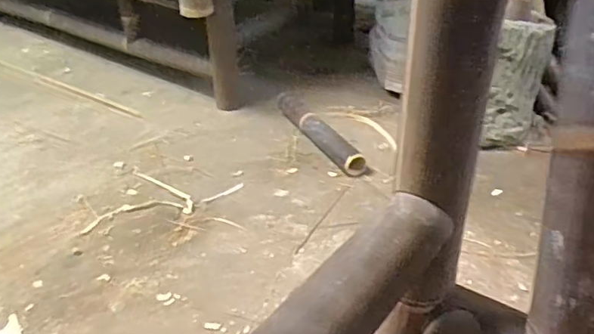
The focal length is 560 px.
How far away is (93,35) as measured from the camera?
2437mm

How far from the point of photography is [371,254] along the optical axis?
0.441 metres

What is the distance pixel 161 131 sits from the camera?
1598 mm

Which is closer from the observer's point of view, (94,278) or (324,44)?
(94,278)

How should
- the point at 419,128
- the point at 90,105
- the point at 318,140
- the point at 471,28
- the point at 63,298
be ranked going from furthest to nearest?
the point at 90,105, the point at 318,140, the point at 63,298, the point at 419,128, the point at 471,28

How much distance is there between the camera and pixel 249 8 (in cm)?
164.7

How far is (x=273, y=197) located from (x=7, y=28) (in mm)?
1716

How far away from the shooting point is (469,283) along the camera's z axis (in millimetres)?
1100

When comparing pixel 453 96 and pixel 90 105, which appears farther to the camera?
pixel 90 105

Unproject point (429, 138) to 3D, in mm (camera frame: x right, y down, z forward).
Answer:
(113, -24, 475)

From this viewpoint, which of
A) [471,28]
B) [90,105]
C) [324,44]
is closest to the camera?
[471,28]

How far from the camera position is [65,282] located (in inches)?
42.92

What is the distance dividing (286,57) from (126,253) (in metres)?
0.953

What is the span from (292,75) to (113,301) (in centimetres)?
109.7

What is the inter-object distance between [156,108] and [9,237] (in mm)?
652

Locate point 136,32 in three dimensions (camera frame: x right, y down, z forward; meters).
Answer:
(-0.509, -0.426, 1.794)

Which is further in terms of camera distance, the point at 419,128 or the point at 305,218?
the point at 305,218

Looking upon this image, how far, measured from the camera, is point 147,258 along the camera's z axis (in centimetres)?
114.4

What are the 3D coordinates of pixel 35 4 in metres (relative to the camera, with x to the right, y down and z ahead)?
(-1.080, -0.674, 2.351)

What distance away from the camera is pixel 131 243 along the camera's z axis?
46.29 inches

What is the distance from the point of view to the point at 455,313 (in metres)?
0.555

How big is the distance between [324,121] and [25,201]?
29.86 inches

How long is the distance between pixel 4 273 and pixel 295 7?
1.169 metres
